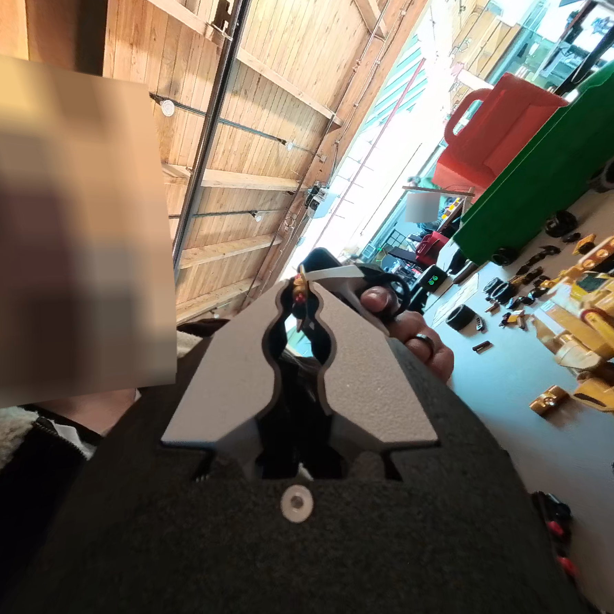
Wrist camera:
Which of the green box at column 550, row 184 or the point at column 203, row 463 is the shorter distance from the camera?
The point at column 203, row 463 is nearer.

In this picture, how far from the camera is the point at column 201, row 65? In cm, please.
It's 266.7 cm away.

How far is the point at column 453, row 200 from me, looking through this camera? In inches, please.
Estimated at 137.2 in.

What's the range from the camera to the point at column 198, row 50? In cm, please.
The depth is 257.2 cm.

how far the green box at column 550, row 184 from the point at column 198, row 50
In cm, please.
Approximately 333.0 cm.

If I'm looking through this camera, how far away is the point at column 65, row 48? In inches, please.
The depth is 50.8 in.

